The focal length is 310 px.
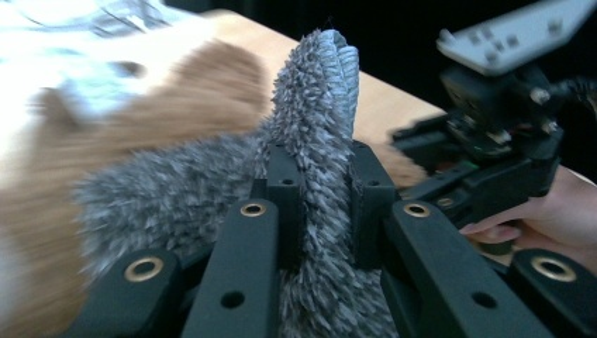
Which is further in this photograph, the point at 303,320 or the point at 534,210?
the point at 534,210

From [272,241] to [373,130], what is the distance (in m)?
0.311

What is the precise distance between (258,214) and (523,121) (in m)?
0.162

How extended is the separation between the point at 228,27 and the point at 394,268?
1.720 feet

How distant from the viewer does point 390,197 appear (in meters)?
0.082

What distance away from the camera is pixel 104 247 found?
0.339 feet

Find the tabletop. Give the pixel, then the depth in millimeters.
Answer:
[380, 106], 393 millimeters

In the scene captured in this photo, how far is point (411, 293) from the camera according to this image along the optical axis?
69 mm

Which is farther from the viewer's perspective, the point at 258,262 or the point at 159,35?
the point at 159,35

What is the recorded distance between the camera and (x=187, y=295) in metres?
0.066

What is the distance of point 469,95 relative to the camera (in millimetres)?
159

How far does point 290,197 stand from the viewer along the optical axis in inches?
3.29

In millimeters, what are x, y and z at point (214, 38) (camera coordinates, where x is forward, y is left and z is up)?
(475, 131, 204)

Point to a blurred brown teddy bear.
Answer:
(141,120)

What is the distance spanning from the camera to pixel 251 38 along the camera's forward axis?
1.606 ft

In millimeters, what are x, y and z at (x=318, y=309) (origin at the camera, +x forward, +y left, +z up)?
(82, -5, -38)

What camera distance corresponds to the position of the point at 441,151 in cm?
20.7

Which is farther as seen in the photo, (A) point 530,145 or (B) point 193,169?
(A) point 530,145

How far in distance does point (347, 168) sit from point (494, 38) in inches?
4.92
